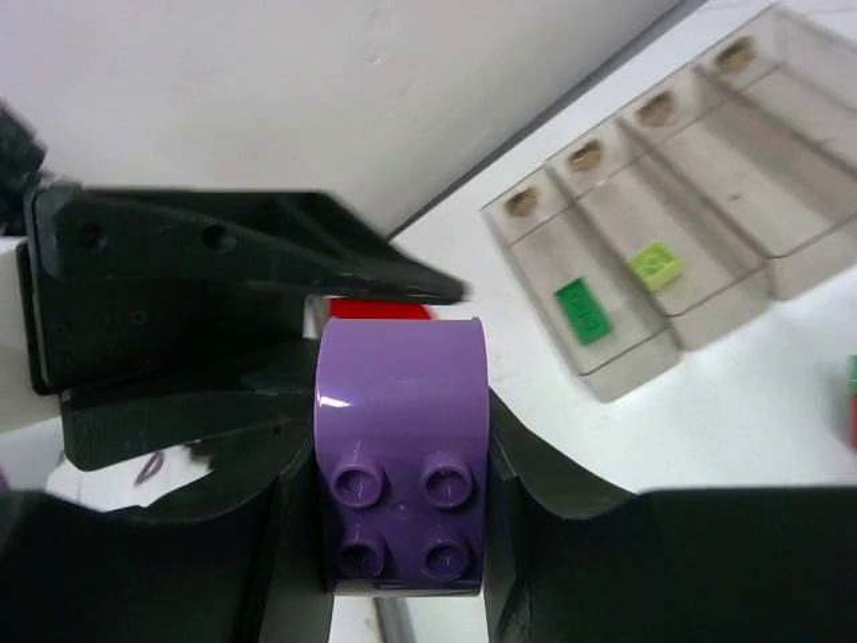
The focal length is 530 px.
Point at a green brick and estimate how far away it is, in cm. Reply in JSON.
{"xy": [584, 314], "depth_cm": 48.0}
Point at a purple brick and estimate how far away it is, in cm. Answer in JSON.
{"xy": [399, 382], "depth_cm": 10.2}
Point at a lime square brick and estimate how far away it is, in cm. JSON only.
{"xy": [656, 264], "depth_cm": 45.9}
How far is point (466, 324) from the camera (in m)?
0.12
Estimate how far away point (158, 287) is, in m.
0.17
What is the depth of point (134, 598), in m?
0.05
